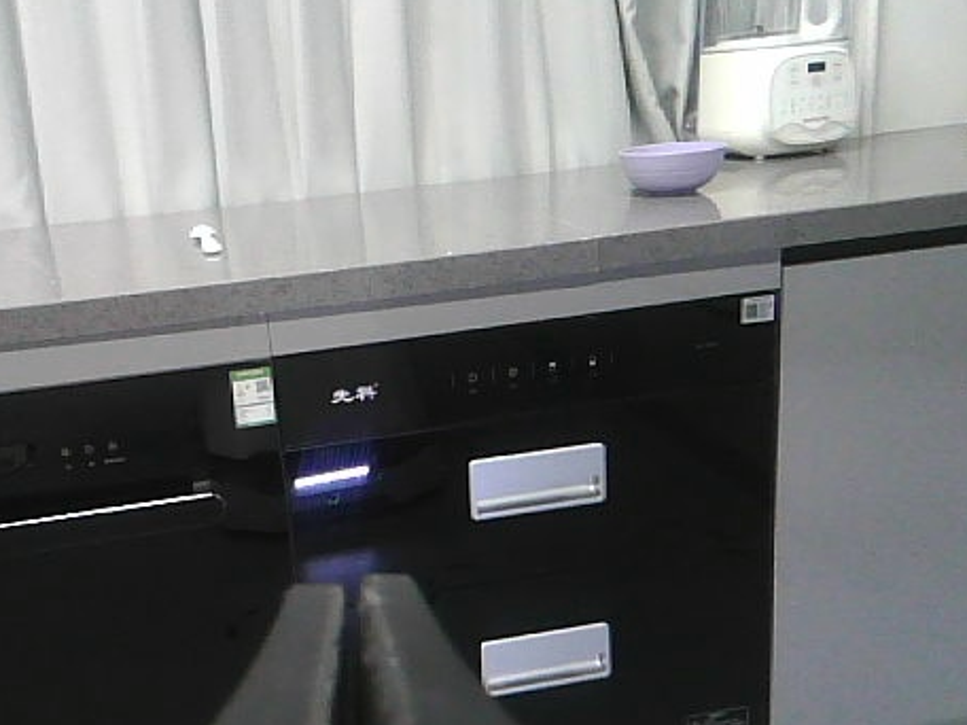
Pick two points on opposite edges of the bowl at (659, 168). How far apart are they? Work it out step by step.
Real size ≈ 12.0 cm
Opposite edges: (625, 171), (720, 165)
Size in pixels = sqrt((720 - 625)^2 + (171 - 165)^2) = 95 px
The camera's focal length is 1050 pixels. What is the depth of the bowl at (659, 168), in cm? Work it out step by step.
Distance = focal length * real size / size in pixels = 1050 * 12.0 / 95 = 132.6 cm
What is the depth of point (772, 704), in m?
1.378
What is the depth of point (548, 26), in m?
1.686
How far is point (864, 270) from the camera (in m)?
1.218
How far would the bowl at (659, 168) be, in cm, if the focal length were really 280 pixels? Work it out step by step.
Distance = focal length * real size / size in pixels = 280 * 12.0 / 95 = 35.4 cm
